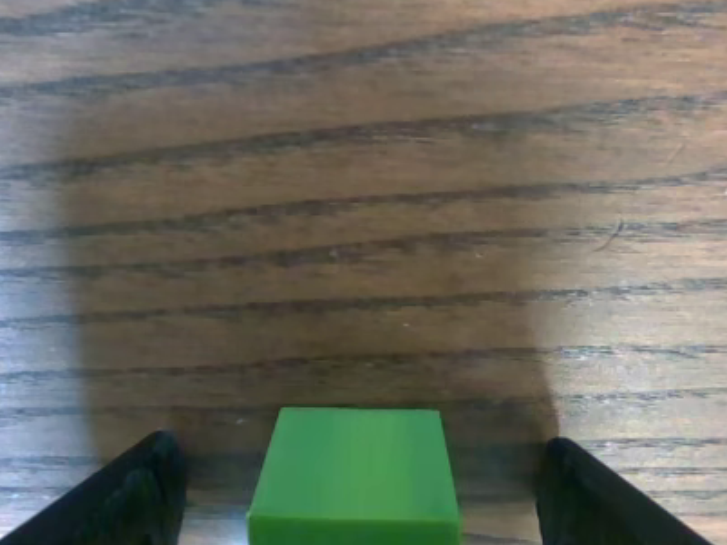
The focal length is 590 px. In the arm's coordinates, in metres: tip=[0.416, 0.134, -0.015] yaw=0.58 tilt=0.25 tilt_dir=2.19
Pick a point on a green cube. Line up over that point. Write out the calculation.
Green cube: pixel (355, 525)
Spot straight below the gripper: (357, 468)
Gap right in the image: about 0.000 m
Gap up in the image: about 0.009 m, after correcting for the viewing angle (in raw pixels, the point is below the landing spot)
Image right, in the arm's axes = (cos(yaw), sin(yaw)) = (cos(0.58), sin(0.58)) = (0.836, 0.548)
Image up, in the arm's axes = (-sin(yaw), cos(yaw)) = (-0.548, 0.836)
Move = gap right * image right + gap up * image up = 0.000 * (0.836, 0.548) + 0.009 * (-0.548, 0.836) = (-0.005, 0.008) m
Goal = tip + move = (0.416, 0.134) + (-0.005, 0.008) = (0.411, 0.142) m
Length of the move = sqrt((-0.005)^2 + 0.008^2) = 0.009 m
Lined up before moving (within 0.02 m)? 0.009 < 0.02, so yes
